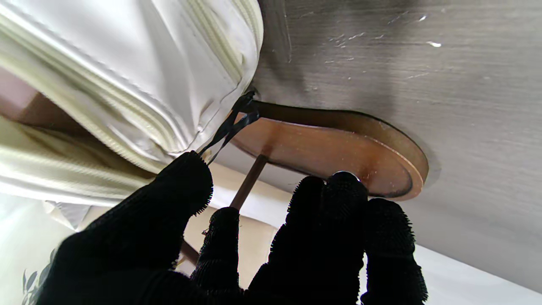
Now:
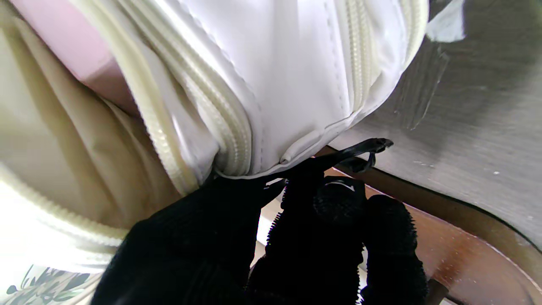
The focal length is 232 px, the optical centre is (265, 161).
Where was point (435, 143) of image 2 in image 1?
[308, 68]
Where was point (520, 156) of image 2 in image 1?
[354, 60]
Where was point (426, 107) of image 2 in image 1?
[289, 39]
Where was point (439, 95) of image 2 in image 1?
[292, 27]
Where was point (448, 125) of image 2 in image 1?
[307, 50]
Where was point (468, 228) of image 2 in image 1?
[353, 130]
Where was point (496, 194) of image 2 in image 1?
[357, 95]
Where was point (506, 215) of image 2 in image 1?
[369, 110]
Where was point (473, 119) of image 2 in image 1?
[318, 40]
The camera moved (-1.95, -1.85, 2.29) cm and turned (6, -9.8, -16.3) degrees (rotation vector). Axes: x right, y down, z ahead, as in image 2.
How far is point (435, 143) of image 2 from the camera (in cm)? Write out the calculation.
Same point in image 1: (308, 68)
Lens distortion: small
Without the rotation = (308, 68) rotated by (-6, 9.8, 16.3) degrees = (370, 112)
Shift in x = 370 - 435 = -65 px
Pixels from centre = 370 - 265 = 105 px
Depth = (focal length · move right - pixels from centre · move ahead) / shift = (232 · (-1.95) - 105 · 2.29) / (-65) = (-452.4 - 240.45) / (-65) = -692.85 / (-65) = 10.7 cm
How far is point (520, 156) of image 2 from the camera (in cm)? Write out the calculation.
Same point in image 1: (354, 60)
Lens distortion: too large to triangulate
Depth ≈ 8.0 cm
